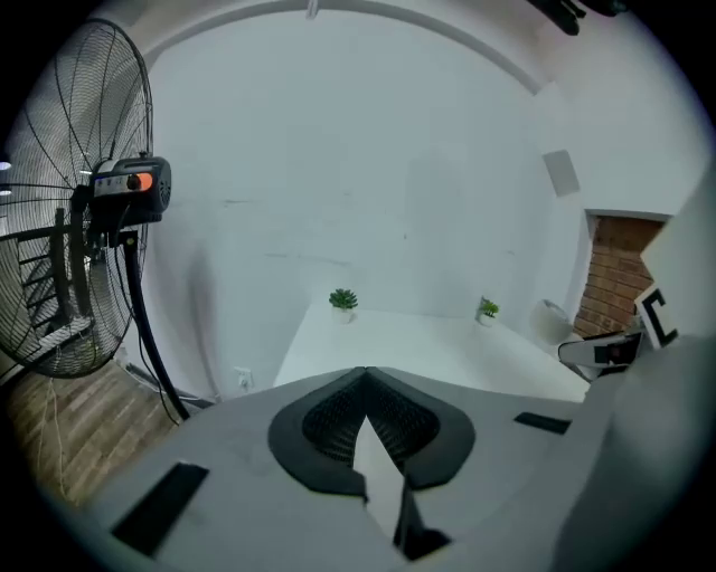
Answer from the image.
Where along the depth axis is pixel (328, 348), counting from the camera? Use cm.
Depth: 32.1 centimetres.
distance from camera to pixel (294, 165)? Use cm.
Looks like 40.5 centimetres.
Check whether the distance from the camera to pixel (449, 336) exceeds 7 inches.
yes
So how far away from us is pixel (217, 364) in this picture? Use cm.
52.8 centimetres or so.
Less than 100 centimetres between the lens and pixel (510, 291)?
yes
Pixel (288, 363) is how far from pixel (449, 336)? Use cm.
Approximately 42.2 centimetres.
